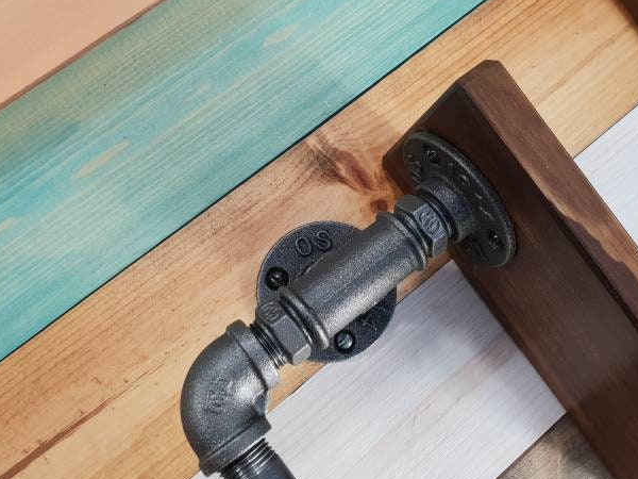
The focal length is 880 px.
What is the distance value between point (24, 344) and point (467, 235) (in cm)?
35

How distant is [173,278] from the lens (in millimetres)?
711

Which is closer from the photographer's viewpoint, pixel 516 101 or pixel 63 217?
pixel 516 101

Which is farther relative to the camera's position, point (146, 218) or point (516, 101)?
point (146, 218)

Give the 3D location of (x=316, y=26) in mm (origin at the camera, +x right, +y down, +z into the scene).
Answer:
(-2, -184, 761)

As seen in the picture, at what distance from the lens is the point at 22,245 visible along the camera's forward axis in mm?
714

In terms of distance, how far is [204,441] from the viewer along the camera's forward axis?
59cm

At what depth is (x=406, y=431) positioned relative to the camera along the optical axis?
70 centimetres

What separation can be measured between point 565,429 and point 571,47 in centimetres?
33

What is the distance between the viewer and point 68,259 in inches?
28.1

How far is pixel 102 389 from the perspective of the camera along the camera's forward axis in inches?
27.3

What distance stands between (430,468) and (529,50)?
37 cm

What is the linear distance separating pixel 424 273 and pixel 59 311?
297mm

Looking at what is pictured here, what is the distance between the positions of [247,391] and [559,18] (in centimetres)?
44

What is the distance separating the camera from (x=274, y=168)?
0.74 meters

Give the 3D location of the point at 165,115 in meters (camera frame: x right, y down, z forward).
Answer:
(-0.13, -0.10, 0.74)

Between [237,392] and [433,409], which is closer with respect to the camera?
[237,392]

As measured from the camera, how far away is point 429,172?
657mm

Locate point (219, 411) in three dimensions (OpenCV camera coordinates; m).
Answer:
(-0.07, 0.11, 0.59)

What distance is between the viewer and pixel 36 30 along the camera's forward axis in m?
0.73

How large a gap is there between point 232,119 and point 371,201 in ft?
0.45
